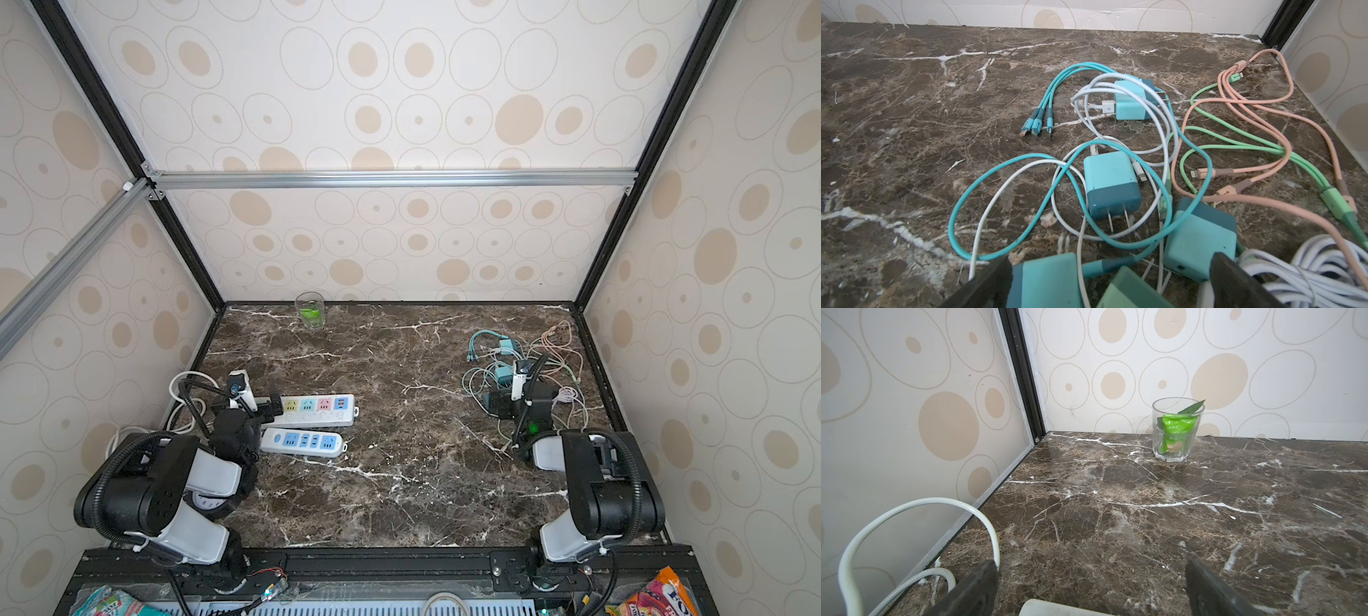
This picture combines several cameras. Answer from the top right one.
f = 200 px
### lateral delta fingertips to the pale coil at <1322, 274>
15.1 cm to the right

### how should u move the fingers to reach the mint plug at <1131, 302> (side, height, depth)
1.2 cm to the right, 3.8 cm down and 0.6 cm forward

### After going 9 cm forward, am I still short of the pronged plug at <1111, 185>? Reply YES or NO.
NO

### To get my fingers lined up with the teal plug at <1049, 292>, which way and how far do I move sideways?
3.6 cm to the left

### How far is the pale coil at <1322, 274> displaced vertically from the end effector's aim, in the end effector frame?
5.1 cm down

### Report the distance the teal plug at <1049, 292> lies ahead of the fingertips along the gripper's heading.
about 0.9 cm

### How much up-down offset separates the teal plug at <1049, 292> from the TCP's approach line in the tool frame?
3.6 cm down

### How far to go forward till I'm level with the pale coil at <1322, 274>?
about 3.1 cm

